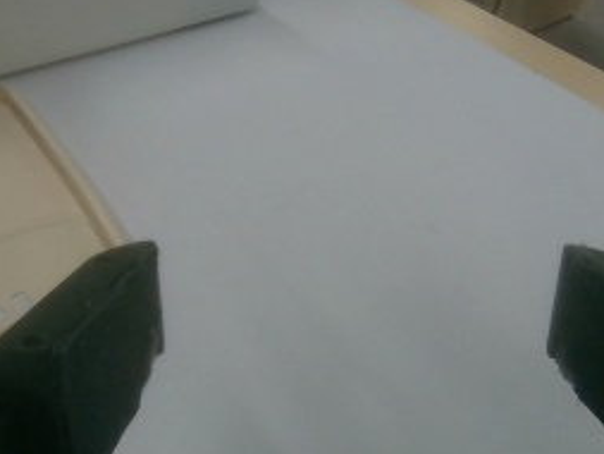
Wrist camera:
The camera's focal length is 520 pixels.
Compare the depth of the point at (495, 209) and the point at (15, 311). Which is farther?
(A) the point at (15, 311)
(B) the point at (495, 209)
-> B
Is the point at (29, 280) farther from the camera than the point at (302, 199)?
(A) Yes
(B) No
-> B
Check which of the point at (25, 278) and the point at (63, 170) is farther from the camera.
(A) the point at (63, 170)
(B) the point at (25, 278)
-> A
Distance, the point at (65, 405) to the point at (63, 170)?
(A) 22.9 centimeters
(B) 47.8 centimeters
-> A
